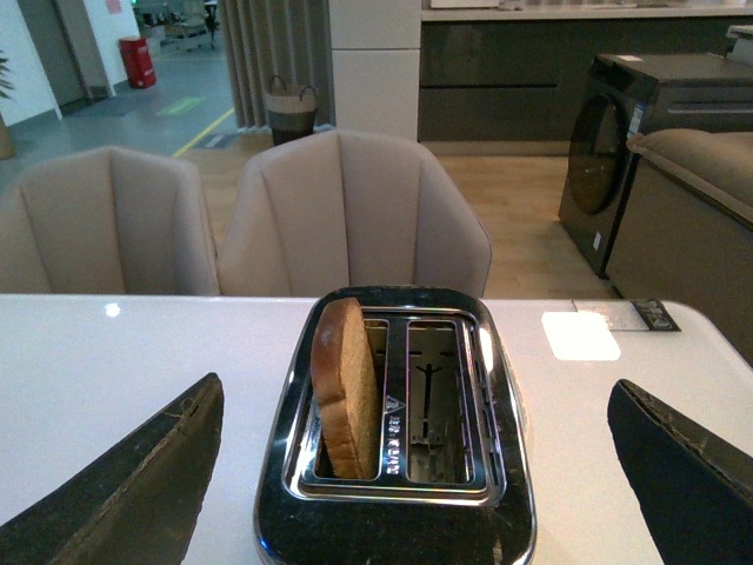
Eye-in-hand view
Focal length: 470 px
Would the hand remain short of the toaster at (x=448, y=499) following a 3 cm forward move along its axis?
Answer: yes
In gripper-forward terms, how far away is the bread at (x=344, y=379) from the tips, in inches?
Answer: about 5 in
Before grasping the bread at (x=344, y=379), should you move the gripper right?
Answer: no
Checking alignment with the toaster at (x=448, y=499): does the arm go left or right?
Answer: right
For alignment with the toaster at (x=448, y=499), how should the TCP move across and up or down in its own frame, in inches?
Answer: right by 1 in and down by 6 in
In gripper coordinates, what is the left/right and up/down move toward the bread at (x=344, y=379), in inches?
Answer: left by 1 in and down by 5 in
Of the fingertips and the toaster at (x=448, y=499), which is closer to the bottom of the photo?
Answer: the toaster at (x=448, y=499)
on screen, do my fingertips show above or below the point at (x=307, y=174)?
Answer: below
